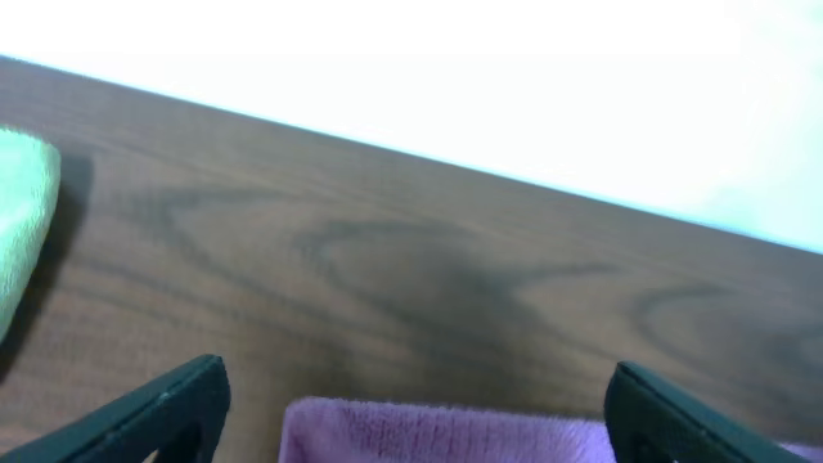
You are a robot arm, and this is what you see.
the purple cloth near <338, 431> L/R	left
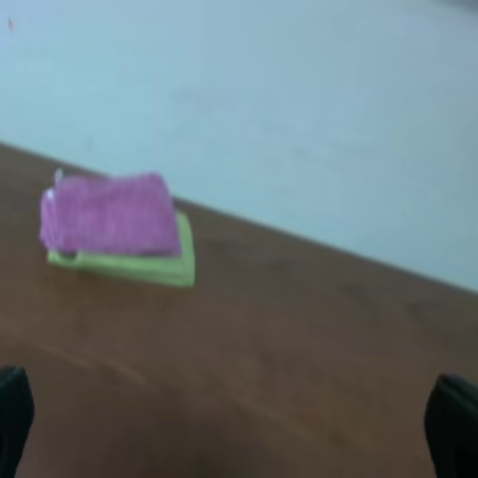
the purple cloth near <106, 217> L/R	left
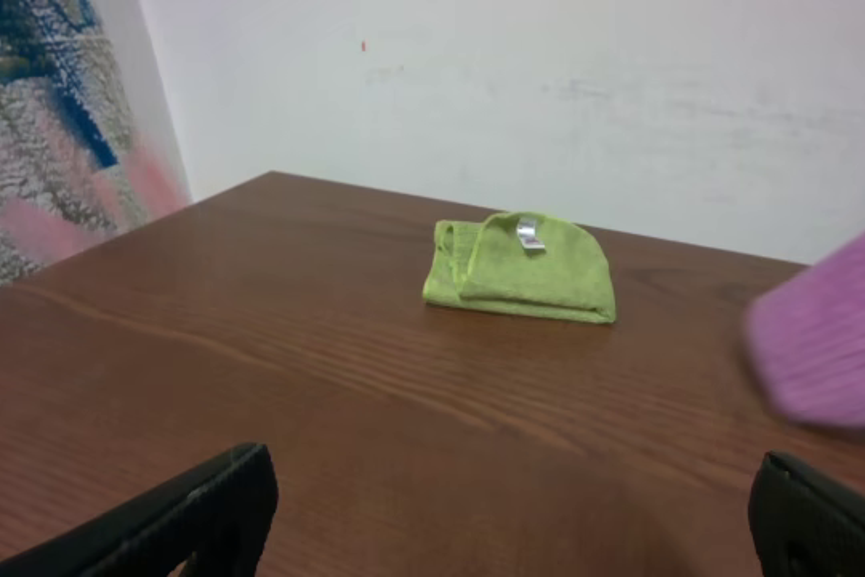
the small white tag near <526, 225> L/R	right
